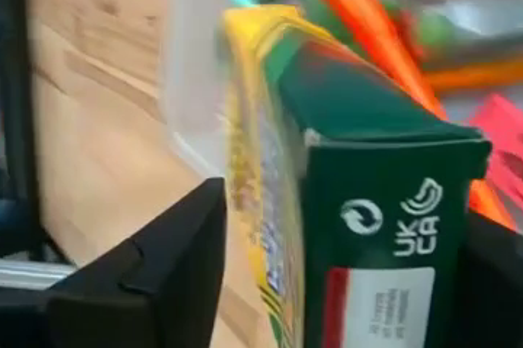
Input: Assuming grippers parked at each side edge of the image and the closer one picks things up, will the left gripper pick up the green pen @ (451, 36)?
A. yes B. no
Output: B.
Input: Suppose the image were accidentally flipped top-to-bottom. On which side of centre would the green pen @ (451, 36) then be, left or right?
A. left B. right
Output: B.
